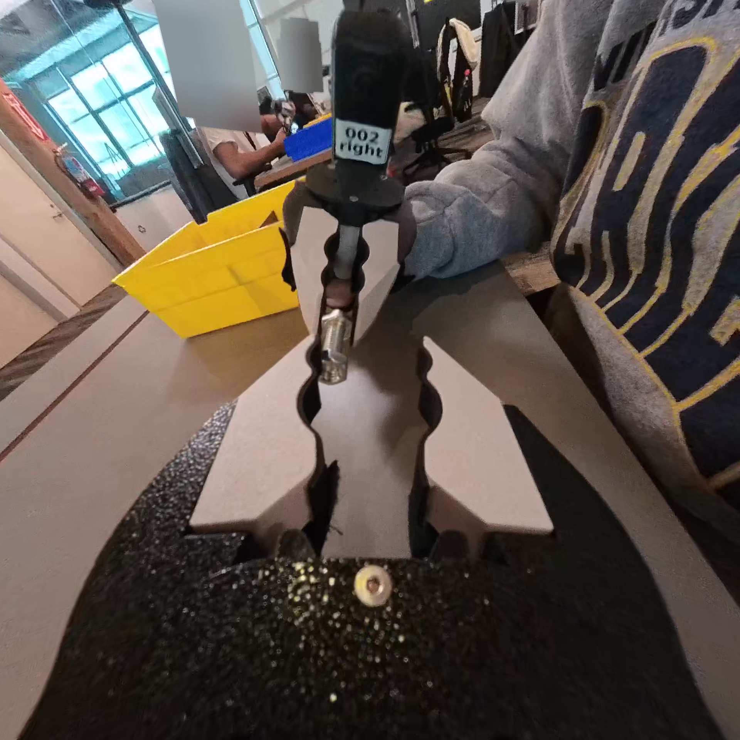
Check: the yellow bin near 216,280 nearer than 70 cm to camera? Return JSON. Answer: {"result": true}
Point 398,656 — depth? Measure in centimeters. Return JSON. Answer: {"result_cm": 4.3}
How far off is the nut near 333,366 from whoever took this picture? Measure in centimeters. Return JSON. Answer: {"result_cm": 15.1}
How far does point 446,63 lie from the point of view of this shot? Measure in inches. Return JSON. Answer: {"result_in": 97.6}
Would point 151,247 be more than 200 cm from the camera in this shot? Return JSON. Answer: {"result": true}
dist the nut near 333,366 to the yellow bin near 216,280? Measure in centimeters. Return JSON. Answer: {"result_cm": 28.3}
